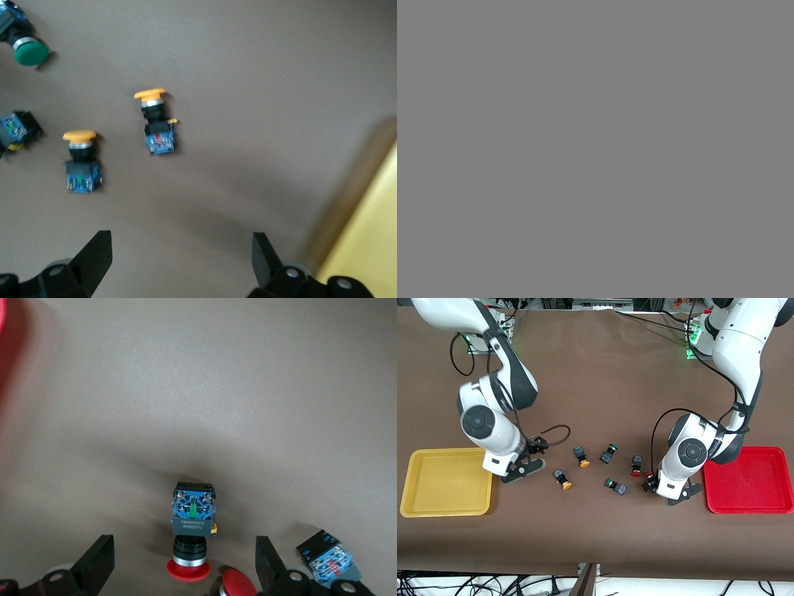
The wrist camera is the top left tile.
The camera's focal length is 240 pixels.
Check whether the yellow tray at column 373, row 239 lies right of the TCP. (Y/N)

Y

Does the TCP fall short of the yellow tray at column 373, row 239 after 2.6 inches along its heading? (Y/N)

Y

